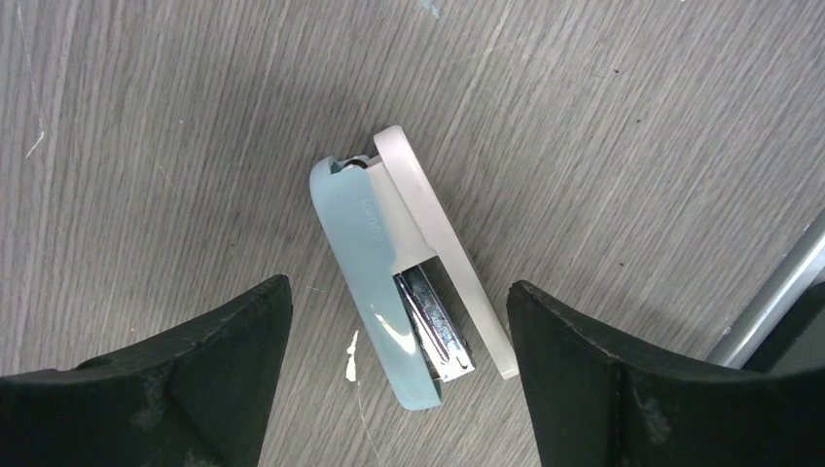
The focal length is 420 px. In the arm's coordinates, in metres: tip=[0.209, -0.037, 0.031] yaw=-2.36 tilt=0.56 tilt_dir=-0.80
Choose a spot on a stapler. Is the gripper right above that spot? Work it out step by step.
Stapler: at (387, 229)
Where the gripper would land: (399, 289)
Error right in the image ≈ -0.004 m
Error up in the image ≈ 0.025 m
Image right, in the arm's axes = (cos(yaw), sin(yaw)) = (cos(-2.36), sin(-2.36)) = (-0.710, -0.704)
Image up, in the arm's axes = (-sin(yaw), cos(yaw)) = (0.704, -0.710)
Move = error right × image right + error up × image up = -0.004 × (-0.710, -0.704) + 0.025 × (0.704, -0.710) = (0.020, -0.015) m
Target = tip + move = (0.209, -0.037) + (0.020, -0.015) = (0.229, -0.052) m
Distance to move = √(0.020² + (-0.015)²) = 0.025 m
Lined up (within 0.02 m)? 0.025 ≥ 0.02, so no
